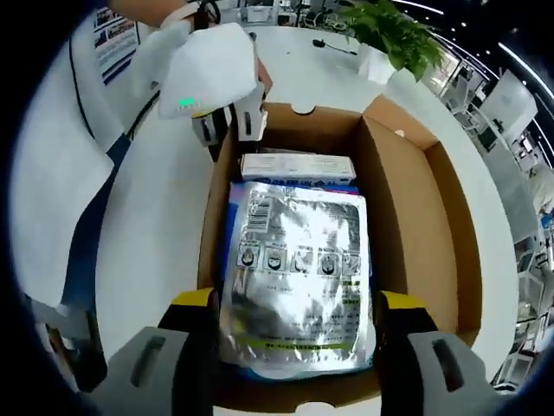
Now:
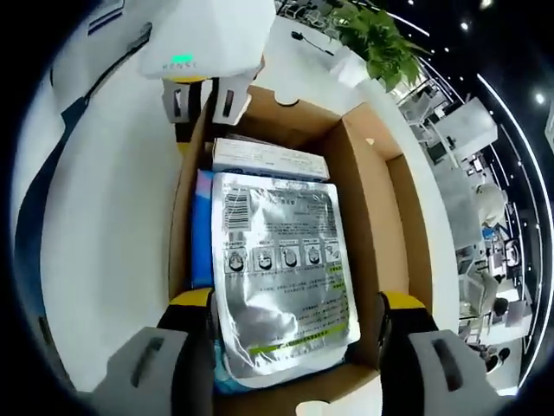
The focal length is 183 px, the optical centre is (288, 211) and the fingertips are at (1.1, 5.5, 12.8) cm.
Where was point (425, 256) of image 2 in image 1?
[474, 252]
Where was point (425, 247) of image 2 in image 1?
[473, 243]
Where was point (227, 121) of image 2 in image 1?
[251, 138]
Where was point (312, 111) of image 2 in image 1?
[331, 114]
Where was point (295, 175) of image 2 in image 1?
[320, 178]
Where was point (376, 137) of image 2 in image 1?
[405, 128]
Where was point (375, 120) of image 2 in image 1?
[397, 110]
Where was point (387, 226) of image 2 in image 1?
[424, 220]
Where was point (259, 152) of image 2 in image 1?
[283, 161]
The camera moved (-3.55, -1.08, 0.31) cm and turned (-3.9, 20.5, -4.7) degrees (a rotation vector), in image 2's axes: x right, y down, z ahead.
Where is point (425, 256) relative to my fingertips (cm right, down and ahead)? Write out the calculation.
In image 1: (474, 252)
Lens distortion: too large to triangulate
Depth ≈ 21.8 cm
Right of the camera ≈ 21.1 cm
Down from the camera ≈ 6.8 cm
From the fingertips = (right, down, depth) - fingertips = (21.1, 6.8, 21.8) - (1.1, 5.5, 12.8) = (20.0, 1.3, 9.0) cm
Between the fingers? no
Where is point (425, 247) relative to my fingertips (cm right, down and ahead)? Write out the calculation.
In image 1: (473, 243)
Lens distortion: too large to triangulate
Depth ≈ 22.1 cm
Right of the camera ≈ 21.1 cm
Down from the camera ≈ 5.5 cm
From the fingertips = (right, down, depth) - fingertips = (21.1, 5.5, 22.1) - (1.1, 5.5, 12.8) = (20.0, 0.0, 9.3) cm
Between the fingers? no
